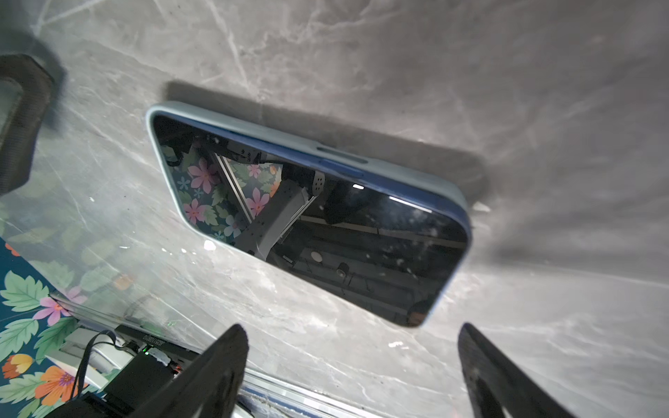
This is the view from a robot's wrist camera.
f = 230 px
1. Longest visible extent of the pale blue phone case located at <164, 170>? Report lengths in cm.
Around 15.1 centimetres
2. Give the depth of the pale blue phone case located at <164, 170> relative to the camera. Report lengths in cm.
Around 11.7 centimetres
